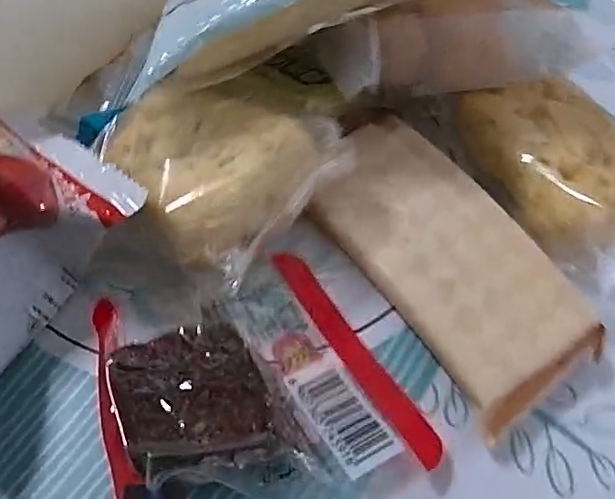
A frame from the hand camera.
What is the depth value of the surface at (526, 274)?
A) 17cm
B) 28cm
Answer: A) 17cm
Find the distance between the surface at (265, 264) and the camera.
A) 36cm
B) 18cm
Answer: B) 18cm
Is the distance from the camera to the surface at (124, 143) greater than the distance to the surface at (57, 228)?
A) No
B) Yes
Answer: B) Yes
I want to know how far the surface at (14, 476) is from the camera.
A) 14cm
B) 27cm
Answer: A) 14cm
